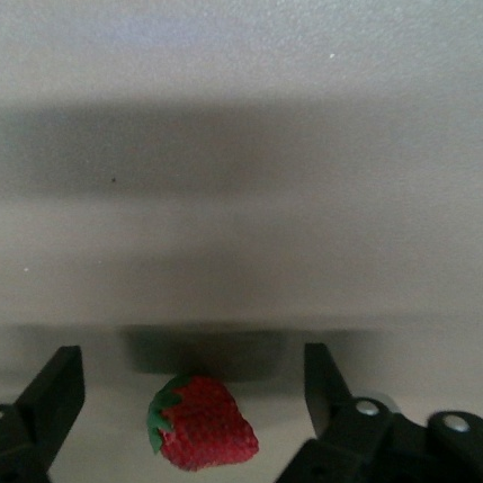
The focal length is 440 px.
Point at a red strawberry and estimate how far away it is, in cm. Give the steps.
Pixel: (197, 427)
Edges: (149, 430), (240, 414)
Size in pixels = sqrt((240 - 149)^2 + (430 - 414)^2) = 92 px
Actual size ≈ 3.2 cm
Depth = focal length * actual size / size in pixels = 440 * 3.2 / 92 = 15.3 cm
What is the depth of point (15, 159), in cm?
14.1
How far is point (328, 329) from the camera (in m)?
0.152
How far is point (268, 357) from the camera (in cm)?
15.7
